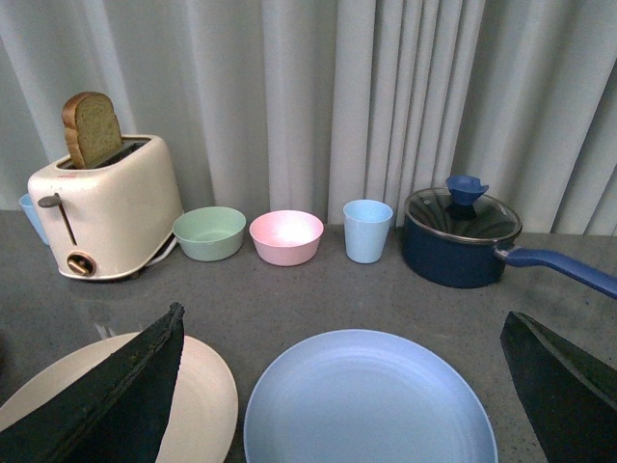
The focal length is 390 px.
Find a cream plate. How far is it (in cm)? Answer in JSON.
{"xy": [200, 431], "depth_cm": 34.6}
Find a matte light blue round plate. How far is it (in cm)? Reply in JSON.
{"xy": [357, 395], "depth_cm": 38.6}
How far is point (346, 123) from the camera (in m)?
0.597
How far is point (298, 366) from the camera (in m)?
0.403
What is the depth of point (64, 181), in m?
0.460
